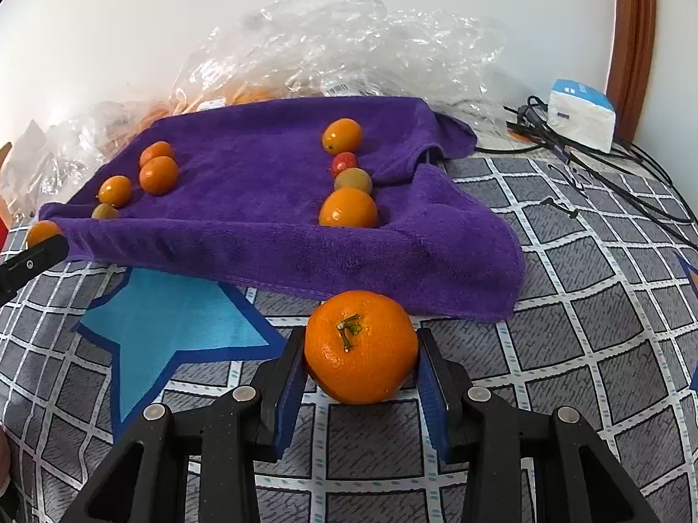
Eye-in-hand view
- closer one (the purple towel at column 453, row 267, the orange fruit at column 362, row 349): The orange fruit
- width across the orange fruit at column 362, row 349: 4 centimeters
- Distance (the orange fruit at column 362, row 349, the purple towel at column 453, row 267): 6 centimeters
